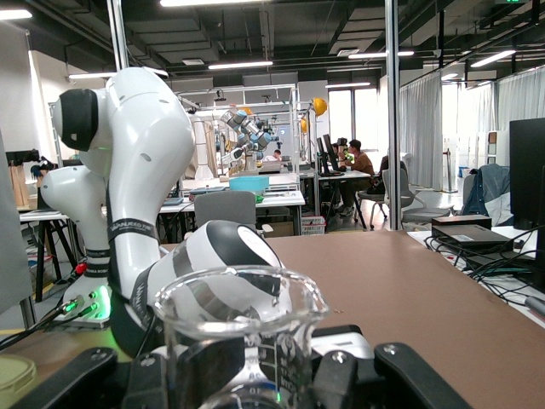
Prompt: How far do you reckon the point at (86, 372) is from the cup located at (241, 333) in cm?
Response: That's roughly 4.6 centimeters.

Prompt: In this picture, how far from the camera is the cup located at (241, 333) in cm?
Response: It's 10.1 centimeters away.

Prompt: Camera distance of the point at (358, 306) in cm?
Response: Somewhere near 83.6 centimeters.

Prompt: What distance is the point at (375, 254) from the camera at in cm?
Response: Somewhere near 119.7 centimeters.

